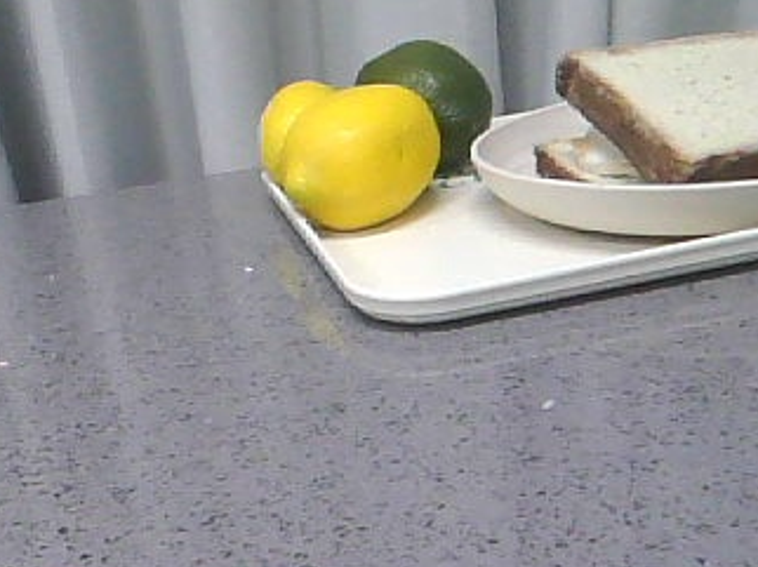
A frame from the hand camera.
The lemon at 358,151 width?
8cm
